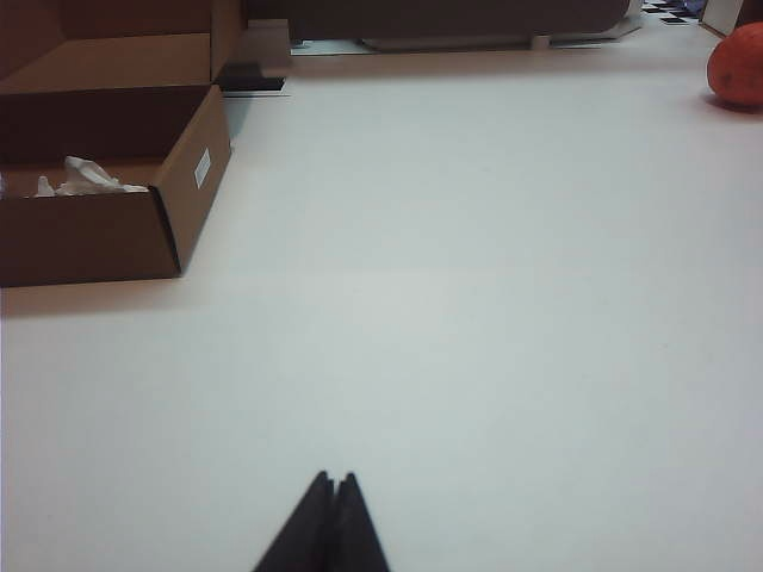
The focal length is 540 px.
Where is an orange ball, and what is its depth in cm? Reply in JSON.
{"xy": [734, 66], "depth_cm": 50.8}
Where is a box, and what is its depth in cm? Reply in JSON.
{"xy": [107, 80], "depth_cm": 46.6}
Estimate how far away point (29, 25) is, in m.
0.521
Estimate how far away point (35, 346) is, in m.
0.296
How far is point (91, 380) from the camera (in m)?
0.275
